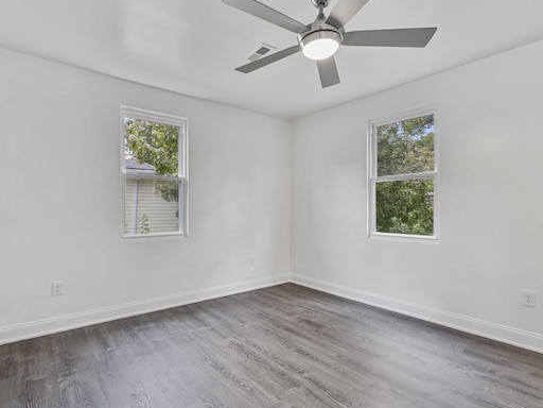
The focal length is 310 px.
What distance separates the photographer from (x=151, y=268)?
136 inches

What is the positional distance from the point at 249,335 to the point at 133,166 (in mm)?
2162

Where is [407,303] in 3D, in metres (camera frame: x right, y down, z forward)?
(1.49, 1.10, 3.57)

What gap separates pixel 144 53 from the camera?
8.89ft

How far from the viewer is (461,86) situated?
3222 mm

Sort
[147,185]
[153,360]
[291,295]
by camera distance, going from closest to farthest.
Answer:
[153,360], [147,185], [291,295]

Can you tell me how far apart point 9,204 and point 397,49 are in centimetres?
363

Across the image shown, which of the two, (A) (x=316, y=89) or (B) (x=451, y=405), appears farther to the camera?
(A) (x=316, y=89)

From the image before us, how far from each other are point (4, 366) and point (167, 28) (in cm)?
281

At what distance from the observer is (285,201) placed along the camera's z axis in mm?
4935

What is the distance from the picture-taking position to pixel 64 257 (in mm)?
2830

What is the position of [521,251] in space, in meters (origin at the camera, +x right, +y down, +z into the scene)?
(2.14, 0.41, 2.88)

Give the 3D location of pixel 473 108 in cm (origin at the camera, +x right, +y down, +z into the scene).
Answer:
(191, -90, 315)

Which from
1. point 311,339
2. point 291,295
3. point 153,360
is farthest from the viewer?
point 291,295

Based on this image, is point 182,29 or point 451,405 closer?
point 451,405

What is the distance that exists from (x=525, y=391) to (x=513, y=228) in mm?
1338

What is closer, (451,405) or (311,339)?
(451,405)

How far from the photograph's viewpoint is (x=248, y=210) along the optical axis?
4432 mm

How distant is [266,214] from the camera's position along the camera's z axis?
15.3 ft

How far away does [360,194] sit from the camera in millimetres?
4039

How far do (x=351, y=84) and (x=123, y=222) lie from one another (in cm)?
292

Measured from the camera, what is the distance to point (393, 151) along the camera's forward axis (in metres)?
3.80

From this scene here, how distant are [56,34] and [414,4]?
8.78 ft
